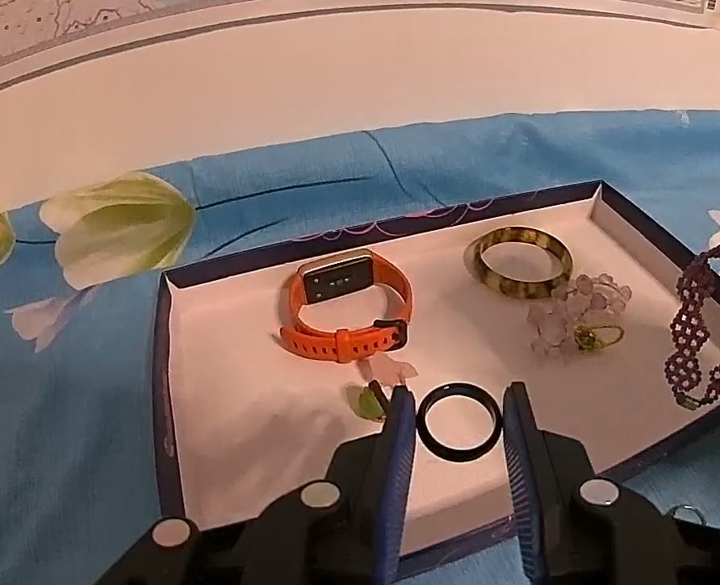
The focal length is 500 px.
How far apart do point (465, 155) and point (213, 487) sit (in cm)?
29.2

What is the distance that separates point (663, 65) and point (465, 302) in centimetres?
33.1

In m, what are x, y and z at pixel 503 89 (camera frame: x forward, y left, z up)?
(0.363, -0.111, 0.164)

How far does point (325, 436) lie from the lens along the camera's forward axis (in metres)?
0.216

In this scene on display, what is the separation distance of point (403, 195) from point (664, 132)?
270 millimetres

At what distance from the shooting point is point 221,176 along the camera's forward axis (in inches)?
13.40

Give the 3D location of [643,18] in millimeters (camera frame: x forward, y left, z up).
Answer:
(340, -243, 248)

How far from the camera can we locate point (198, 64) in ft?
1.003

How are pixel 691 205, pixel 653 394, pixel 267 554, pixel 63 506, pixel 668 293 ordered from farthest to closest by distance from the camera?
1. pixel 691 205
2. pixel 668 293
3. pixel 653 394
4. pixel 63 506
5. pixel 267 554

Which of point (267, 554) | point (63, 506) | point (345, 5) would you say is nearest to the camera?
point (267, 554)

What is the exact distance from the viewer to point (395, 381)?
8.99 inches

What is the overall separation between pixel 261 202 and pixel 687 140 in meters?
0.408

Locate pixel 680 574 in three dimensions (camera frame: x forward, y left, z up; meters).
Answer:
(0.057, -0.048, -0.046)

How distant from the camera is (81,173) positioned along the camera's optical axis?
32.8 centimetres

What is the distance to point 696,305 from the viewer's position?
136mm

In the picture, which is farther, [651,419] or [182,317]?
[182,317]

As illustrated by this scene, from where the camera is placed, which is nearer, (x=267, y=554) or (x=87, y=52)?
(x=267, y=554)

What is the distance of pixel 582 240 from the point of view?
0.312 meters

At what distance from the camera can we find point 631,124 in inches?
15.27

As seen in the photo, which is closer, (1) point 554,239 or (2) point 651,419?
(2) point 651,419

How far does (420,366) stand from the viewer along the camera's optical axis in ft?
0.798

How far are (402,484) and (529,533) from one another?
30mm

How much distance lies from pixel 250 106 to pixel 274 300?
14.7 centimetres
